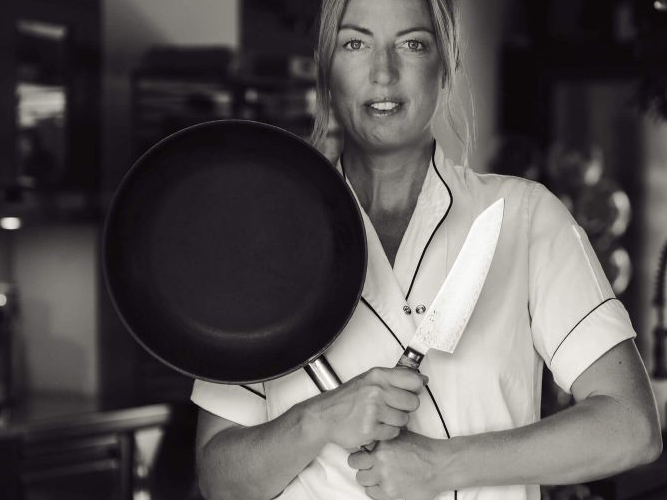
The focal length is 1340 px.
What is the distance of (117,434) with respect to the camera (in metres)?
3.72

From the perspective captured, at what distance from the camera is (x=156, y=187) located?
57.9 inches

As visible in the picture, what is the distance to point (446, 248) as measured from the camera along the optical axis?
1.45 meters

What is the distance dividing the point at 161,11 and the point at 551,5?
10.0 feet

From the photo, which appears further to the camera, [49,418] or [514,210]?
[49,418]

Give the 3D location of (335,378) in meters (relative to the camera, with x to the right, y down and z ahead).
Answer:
(0.00, 0.13, 1.39)

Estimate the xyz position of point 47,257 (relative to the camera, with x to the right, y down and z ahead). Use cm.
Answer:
(-88, 2, 414)

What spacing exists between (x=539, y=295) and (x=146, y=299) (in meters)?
0.43

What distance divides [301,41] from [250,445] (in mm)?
3715

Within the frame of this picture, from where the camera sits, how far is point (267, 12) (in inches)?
191

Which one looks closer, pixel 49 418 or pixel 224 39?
pixel 49 418

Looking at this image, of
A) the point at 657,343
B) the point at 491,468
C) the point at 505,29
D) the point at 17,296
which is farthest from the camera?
the point at 505,29

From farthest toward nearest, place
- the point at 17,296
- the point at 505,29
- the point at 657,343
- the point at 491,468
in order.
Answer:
the point at 505,29
the point at 17,296
the point at 657,343
the point at 491,468

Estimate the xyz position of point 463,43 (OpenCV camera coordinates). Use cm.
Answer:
(15, -23, 149)

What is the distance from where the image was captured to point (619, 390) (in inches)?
53.0

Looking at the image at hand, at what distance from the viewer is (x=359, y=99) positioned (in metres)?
1.42

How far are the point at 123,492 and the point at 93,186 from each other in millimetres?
907

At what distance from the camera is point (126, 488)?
3752mm

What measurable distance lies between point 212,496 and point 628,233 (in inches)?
239

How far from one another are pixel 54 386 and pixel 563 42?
142 inches

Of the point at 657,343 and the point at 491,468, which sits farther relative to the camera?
the point at 657,343

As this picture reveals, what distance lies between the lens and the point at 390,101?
142 cm

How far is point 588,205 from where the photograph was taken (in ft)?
20.6
